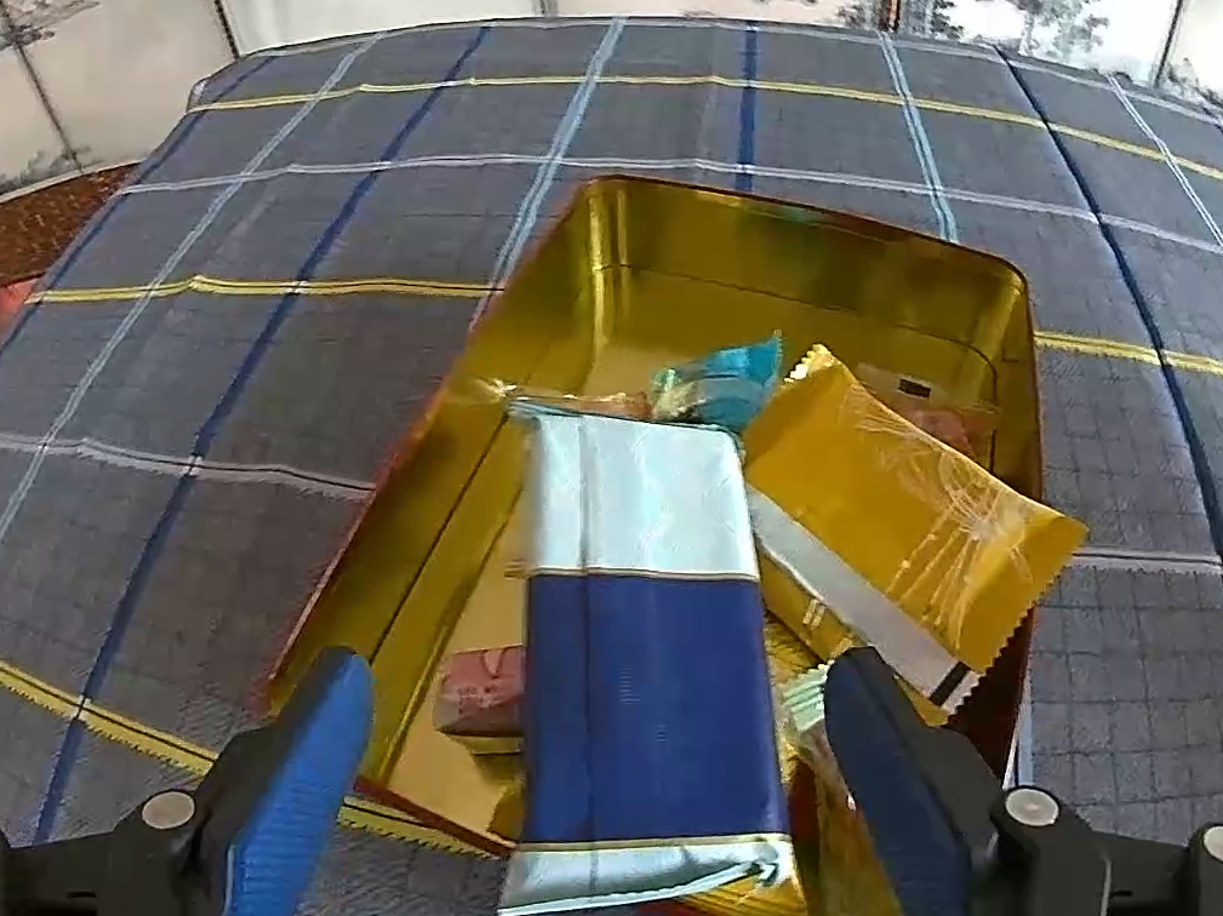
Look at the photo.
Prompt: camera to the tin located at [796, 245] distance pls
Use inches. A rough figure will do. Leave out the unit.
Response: 11

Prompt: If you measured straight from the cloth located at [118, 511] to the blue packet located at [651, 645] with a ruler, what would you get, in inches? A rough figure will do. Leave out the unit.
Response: 9

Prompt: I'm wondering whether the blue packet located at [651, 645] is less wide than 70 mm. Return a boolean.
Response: True

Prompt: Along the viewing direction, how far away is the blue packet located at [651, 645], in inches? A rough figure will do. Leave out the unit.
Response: 6

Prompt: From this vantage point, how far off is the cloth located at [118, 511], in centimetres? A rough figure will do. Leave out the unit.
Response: 26

